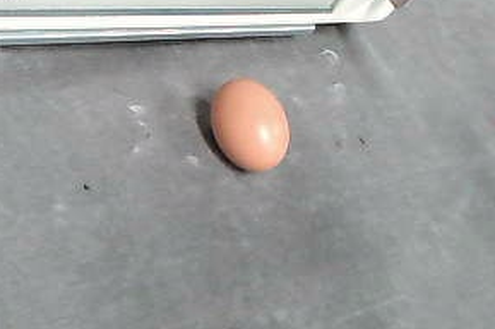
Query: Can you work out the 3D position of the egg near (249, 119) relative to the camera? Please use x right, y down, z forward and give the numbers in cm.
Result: (1.6, -2.8, 45.2)
